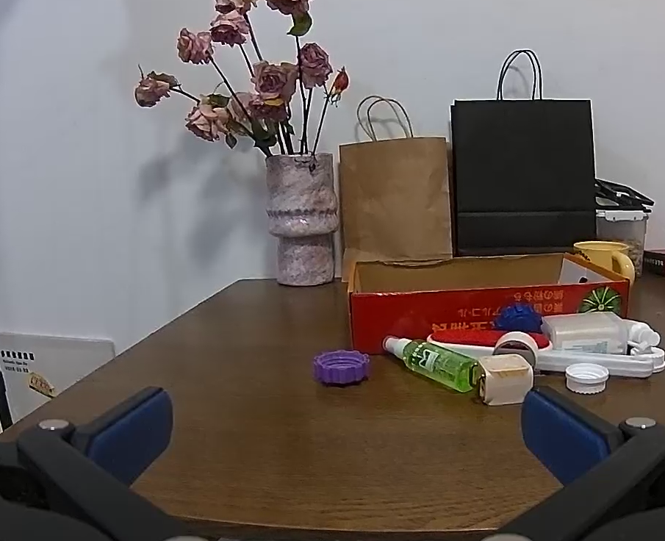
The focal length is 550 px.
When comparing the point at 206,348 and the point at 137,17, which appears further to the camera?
the point at 137,17

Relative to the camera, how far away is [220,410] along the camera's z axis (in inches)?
18.73

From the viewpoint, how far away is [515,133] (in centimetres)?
90.0

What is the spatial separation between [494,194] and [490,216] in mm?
40

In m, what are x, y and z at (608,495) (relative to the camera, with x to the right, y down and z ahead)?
(0.041, 0.034, 0.070)

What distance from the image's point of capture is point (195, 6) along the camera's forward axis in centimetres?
106.2

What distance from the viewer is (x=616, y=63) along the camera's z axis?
935mm

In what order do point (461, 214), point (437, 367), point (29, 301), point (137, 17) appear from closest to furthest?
point (437, 367) → point (461, 214) → point (137, 17) → point (29, 301)

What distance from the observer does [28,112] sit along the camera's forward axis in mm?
1177

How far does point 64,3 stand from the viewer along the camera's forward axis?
111.1cm

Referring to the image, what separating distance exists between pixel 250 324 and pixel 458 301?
0.307 meters

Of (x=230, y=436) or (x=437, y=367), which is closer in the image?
(x=230, y=436)

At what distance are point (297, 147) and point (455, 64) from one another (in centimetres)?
35.3

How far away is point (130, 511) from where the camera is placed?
2.70 inches

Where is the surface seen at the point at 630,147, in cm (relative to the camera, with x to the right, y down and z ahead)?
(59.3, -24.4, 96.2)

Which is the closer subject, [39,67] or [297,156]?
[297,156]

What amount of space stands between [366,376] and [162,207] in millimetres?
778

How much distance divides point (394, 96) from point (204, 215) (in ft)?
1.528

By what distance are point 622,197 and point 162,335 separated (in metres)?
0.803

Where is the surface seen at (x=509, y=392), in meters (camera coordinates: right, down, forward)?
(0.151, 0.105, 0.445)

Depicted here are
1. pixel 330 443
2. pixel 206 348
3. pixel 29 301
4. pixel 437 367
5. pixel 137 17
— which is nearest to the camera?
pixel 330 443

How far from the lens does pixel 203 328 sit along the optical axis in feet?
2.452

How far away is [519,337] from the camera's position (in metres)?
0.488
